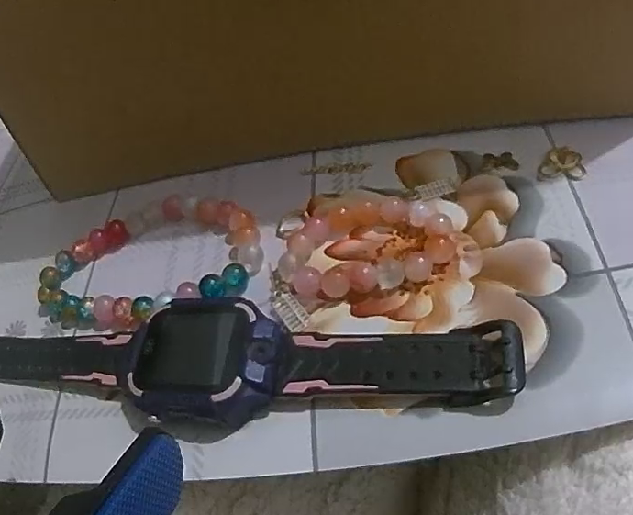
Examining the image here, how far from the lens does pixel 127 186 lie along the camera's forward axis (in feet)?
0.873

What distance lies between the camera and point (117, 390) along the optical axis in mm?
188

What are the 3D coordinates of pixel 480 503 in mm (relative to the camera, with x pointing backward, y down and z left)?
(-158, 77, -49)

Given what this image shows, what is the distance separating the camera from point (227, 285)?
20.2 centimetres

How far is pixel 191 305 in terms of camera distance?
18.6 centimetres

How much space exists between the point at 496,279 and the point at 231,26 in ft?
0.434

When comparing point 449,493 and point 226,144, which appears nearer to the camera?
point 449,493

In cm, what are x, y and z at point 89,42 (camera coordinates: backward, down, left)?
(-20.2, -8.4, 9.3)

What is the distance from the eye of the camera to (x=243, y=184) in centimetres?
24.5

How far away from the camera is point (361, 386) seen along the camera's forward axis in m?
0.161

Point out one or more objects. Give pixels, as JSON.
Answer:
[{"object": "multicoloured bead bracelet", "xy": [145, 262]}, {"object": "pink-and-peach bead bracelet", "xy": [379, 257]}]

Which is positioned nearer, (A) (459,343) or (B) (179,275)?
(A) (459,343)

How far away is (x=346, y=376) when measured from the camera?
0.164 m

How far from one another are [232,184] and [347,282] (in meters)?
0.085

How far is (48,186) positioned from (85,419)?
0.445 ft

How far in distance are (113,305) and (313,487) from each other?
0.331ft

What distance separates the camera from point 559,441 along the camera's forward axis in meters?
0.148

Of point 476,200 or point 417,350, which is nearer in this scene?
point 417,350
